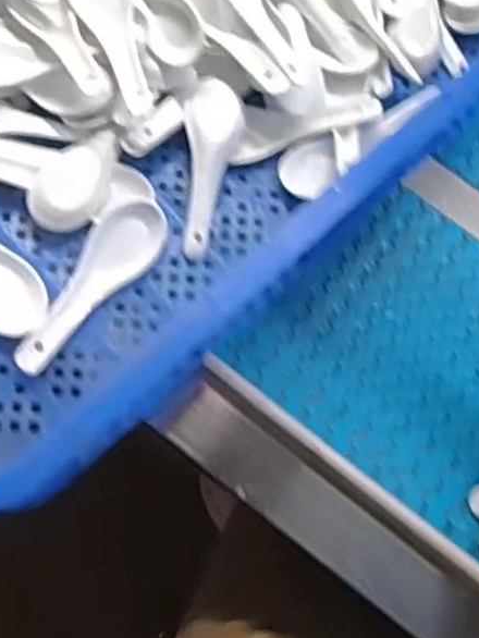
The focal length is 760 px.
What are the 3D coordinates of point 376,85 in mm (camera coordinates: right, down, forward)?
(96, -166, 526)

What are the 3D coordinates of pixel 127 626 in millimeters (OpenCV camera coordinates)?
(-193, 524, 1355)

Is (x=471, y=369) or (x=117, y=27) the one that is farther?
(x=471, y=369)

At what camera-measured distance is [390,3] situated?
53.7 centimetres

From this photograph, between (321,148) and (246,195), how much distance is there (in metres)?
0.059

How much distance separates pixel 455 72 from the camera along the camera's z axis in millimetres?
549

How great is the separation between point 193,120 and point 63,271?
0.423 feet

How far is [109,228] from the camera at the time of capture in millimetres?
467

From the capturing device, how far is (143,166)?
1.666 ft

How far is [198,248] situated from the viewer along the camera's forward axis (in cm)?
48.8

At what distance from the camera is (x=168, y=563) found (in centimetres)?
134.5

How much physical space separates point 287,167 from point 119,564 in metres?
1.026

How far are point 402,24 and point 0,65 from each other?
28.1 centimetres

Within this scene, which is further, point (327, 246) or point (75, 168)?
point (327, 246)

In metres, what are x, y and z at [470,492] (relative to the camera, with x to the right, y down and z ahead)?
(0.151, 0.112, 0.510)

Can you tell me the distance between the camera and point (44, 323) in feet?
1.474

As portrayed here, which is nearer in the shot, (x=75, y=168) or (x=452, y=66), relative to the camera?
(x=75, y=168)

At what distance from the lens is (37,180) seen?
0.463m

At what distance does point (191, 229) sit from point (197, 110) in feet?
0.260

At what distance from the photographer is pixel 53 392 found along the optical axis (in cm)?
45.2

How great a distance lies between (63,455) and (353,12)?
36.8cm
